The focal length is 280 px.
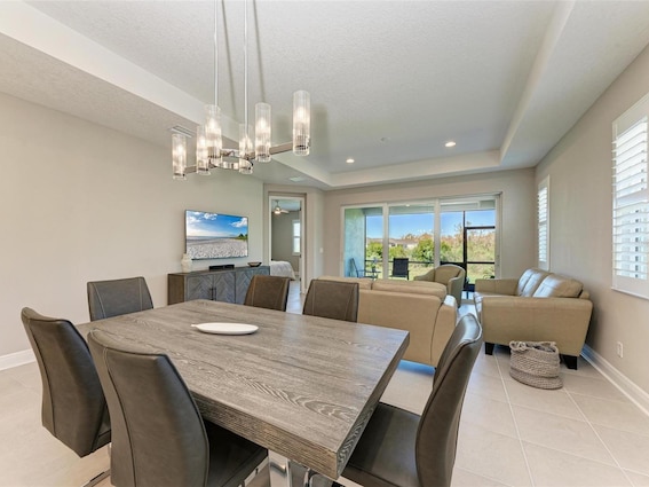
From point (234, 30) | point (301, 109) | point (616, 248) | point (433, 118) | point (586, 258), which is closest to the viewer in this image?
point (301, 109)

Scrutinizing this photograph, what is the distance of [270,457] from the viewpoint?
1.58 meters

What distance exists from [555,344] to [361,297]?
72.8 inches

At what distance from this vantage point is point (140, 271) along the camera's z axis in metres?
3.68

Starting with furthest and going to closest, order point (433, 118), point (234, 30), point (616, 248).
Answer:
point (433, 118)
point (616, 248)
point (234, 30)

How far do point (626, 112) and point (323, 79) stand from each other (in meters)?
2.51

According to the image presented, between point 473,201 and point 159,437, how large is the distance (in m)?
6.28

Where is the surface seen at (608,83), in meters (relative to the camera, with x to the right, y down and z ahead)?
(2.46, -1.39, 2.62)

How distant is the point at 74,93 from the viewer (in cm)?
252

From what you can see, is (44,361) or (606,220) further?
(606,220)

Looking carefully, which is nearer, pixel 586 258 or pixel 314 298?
pixel 314 298

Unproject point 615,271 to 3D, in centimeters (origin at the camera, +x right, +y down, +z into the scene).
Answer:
(247, 23, 257)

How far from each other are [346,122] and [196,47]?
2013 mm

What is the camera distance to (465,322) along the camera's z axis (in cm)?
117

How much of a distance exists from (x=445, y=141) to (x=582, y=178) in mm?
1838

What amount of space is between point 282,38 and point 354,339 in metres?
2.32

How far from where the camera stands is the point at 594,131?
298 centimetres

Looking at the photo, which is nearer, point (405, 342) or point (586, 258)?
point (405, 342)

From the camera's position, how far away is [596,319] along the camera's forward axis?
2924mm

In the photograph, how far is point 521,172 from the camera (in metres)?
5.31

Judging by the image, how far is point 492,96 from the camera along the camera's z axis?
10.6ft

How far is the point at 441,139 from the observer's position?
449cm

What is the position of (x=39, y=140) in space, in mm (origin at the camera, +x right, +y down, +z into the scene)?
(-2962, -1068, 2778)
